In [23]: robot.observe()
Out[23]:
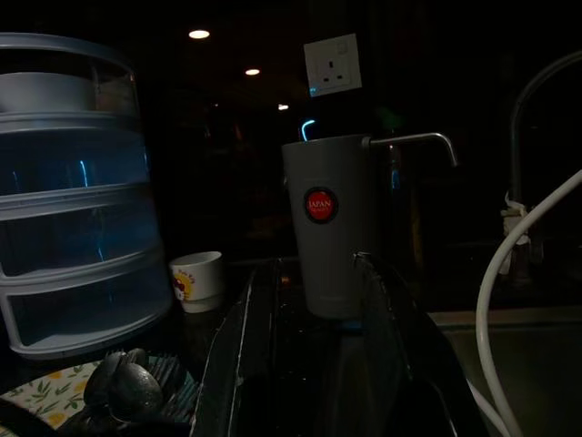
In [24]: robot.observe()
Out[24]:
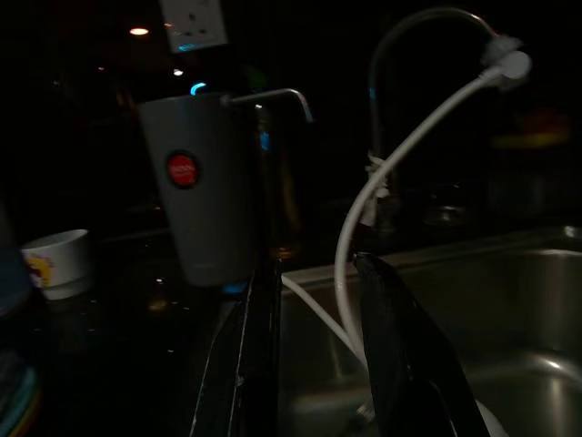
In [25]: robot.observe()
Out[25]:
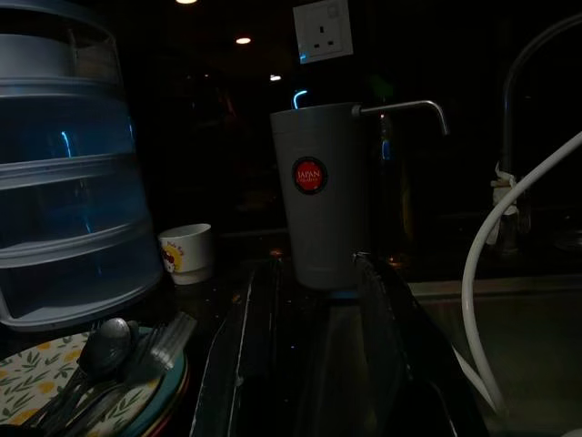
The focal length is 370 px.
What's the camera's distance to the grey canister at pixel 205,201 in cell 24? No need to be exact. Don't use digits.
seventeen inches
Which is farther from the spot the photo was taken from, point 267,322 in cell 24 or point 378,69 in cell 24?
point 378,69 in cell 24
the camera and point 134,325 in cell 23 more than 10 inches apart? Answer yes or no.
yes
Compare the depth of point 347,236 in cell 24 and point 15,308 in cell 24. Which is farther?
point 15,308 in cell 24
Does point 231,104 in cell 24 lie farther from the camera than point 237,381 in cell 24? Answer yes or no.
yes
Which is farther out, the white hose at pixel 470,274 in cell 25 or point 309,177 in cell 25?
point 309,177 in cell 25
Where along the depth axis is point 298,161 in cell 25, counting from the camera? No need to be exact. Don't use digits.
eighteen inches
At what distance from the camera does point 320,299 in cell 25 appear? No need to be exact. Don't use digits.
nineteen inches
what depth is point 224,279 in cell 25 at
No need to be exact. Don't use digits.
twenty-three inches
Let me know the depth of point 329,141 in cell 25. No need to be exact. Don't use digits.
eighteen inches
